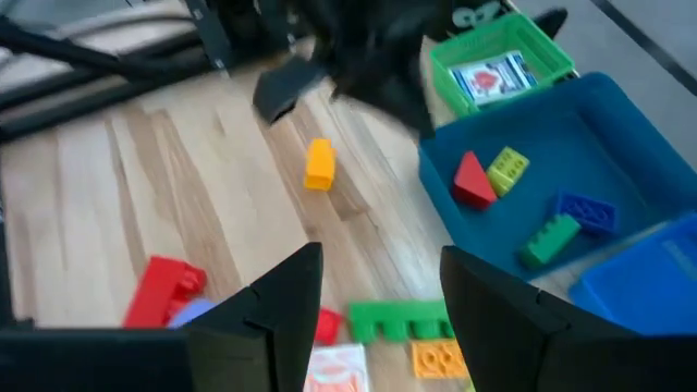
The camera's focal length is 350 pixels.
wrist view, fingers at the orange brick located at (441, 354), up or down? Answer in JSON. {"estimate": "down"}
How far is the orange brick located at (441, 354) in front of your fingers, counting only the gripper's forward direction? Measure in cm. Answer in JSON. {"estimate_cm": 17.1}
Relative to where the hand is now, is the orange brick located at (441, 354) left or right? Answer in JSON. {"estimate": "right"}
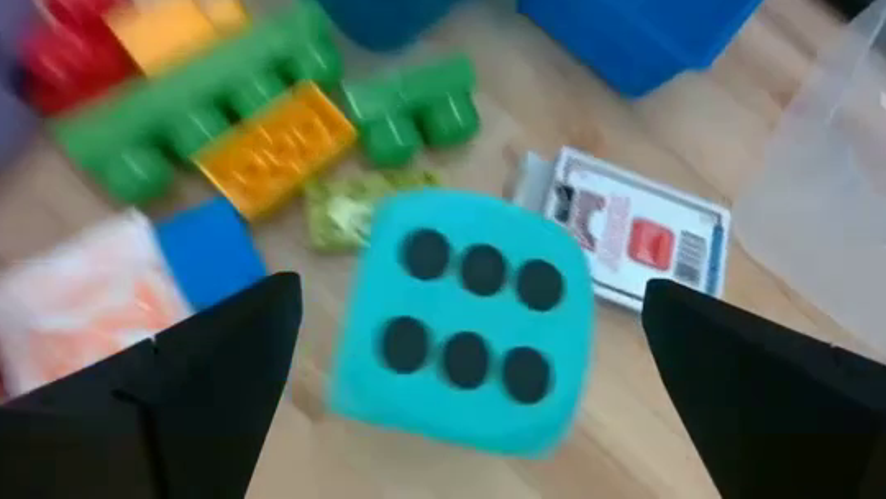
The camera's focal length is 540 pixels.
wrist view, fingers at the teal dice cube located at (465, 319), up or down? Answer in JSON. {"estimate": "down"}
How far is the teal dice cube located at (465, 319) in front of your fingers, counting only the gripper's forward direction? Measure in cm. Answer in JSON. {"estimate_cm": 4.7}
